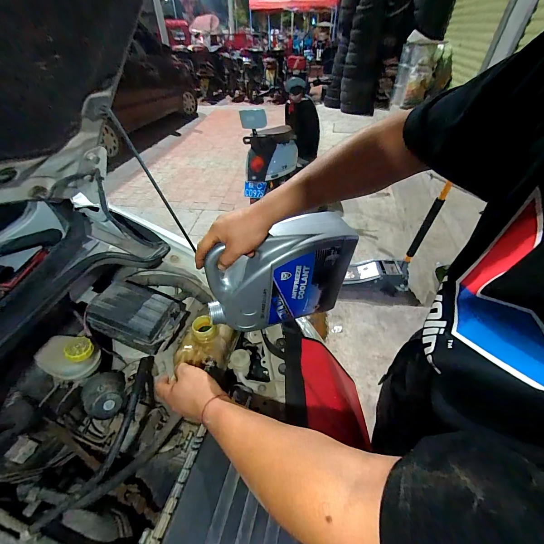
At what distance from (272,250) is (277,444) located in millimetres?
284

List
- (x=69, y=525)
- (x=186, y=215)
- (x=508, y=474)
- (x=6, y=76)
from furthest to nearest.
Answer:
(x=186, y=215) → (x=69, y=525) → (x=6, y=76) → (x=508, y=474)

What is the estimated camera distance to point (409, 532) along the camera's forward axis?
0.163 metres

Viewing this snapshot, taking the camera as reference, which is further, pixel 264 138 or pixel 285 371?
pixel 264 138

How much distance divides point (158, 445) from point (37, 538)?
0.654 feet

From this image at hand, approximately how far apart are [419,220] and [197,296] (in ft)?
7.898

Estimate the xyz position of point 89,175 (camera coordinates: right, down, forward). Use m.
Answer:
(-0.361, -0.192, 0.525)

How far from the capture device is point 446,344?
292 mm

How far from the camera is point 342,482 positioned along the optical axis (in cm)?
20.9

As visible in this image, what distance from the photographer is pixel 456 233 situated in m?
2.069

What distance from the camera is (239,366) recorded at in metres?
0.541

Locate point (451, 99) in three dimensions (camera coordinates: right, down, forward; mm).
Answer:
(205, -197, 302)

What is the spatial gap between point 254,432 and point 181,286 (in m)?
0.456

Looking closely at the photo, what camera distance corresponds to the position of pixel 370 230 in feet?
8.183

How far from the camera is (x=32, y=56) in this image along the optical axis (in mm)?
274

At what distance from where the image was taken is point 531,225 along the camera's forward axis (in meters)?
0.235

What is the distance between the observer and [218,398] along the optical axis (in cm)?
37.7

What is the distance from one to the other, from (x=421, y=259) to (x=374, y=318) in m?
0.879

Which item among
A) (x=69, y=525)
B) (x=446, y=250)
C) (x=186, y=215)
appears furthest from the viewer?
(x=186, y=215)

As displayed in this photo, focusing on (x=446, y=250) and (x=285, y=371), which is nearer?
(x=285, y=371)

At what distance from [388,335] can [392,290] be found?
1.276 feet

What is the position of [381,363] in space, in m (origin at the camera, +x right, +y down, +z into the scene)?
(0.586, 0.489, 1.409)

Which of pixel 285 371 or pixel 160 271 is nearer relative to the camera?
pixel 285 371
